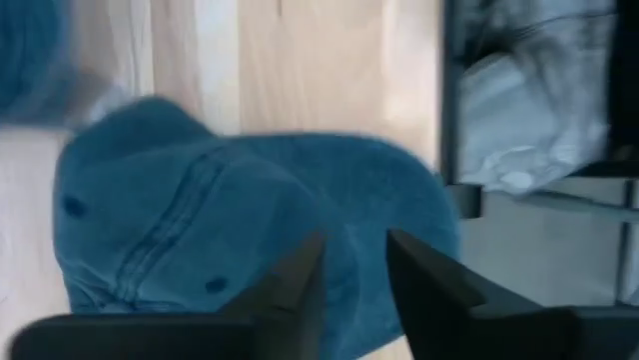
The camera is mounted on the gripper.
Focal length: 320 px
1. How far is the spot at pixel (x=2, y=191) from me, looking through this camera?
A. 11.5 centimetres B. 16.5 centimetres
B.
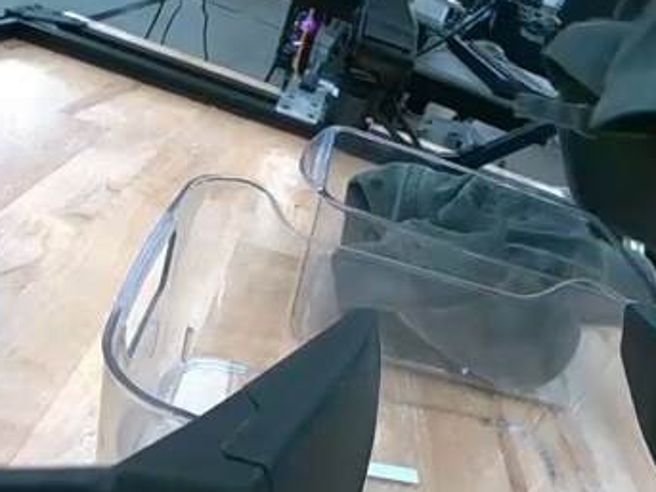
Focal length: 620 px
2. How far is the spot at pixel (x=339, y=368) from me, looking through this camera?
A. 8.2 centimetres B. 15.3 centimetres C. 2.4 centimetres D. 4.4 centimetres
A.
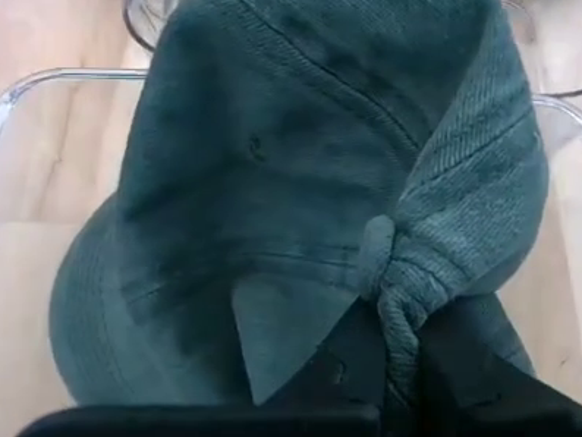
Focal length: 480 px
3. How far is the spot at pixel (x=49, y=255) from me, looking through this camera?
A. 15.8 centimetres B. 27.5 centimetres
B.
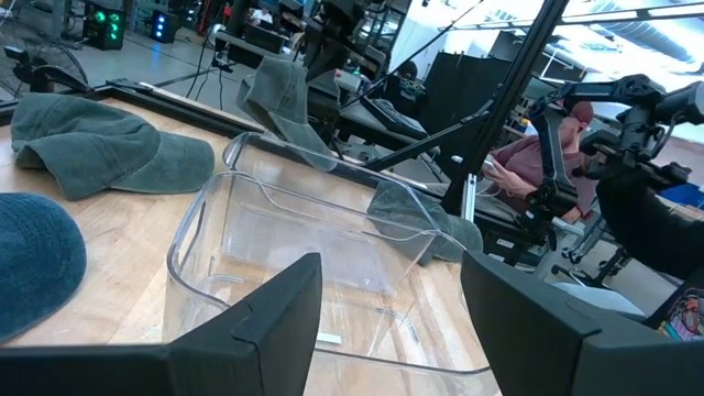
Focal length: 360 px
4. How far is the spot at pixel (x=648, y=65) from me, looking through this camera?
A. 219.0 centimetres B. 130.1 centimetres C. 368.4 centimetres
C.
